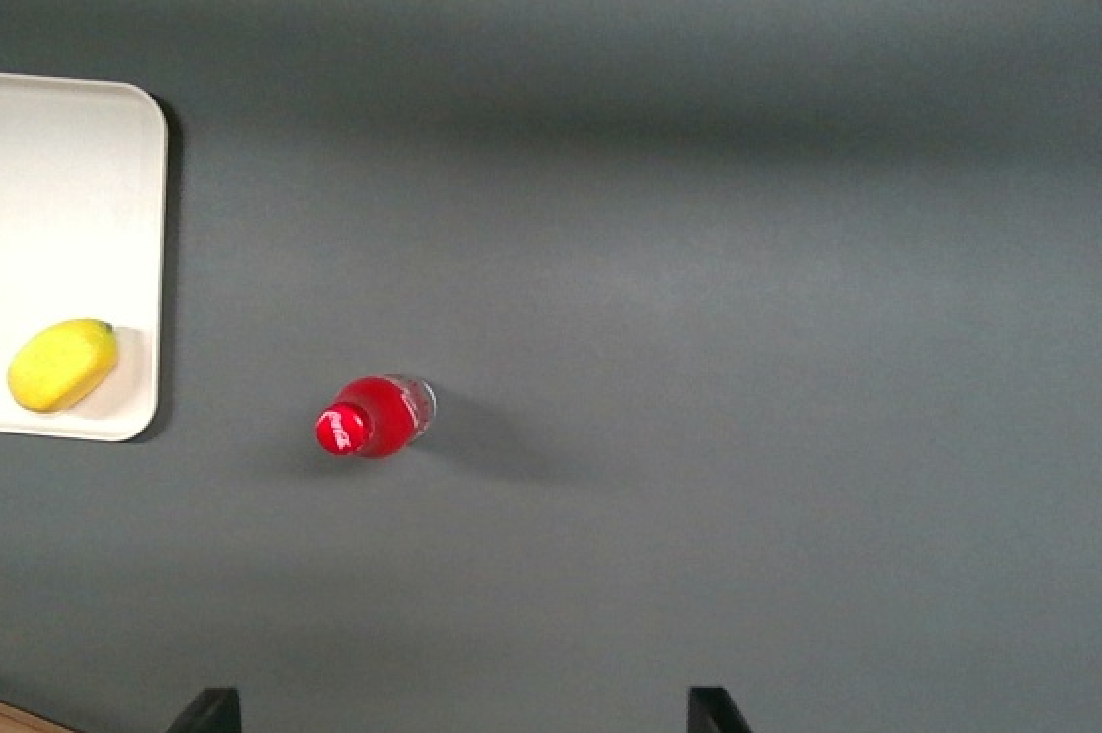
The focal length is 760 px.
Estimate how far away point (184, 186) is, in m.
0.569
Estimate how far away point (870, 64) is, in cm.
55.1
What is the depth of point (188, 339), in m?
0.581
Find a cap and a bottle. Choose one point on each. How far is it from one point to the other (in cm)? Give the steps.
Cap: at (344, 428), depth ≈ 40.1 cm
Bottle: at (379, 414), depth ≈ 43.6 cm
Offset across the image ≈ 1.6 cm
Depth offset = 43.6 - 40.1 = 3.5 cm
Straight-line distance = √(offset across the image² + depth offset²) = √(1.6² + 3.5²) = 3.8 cm
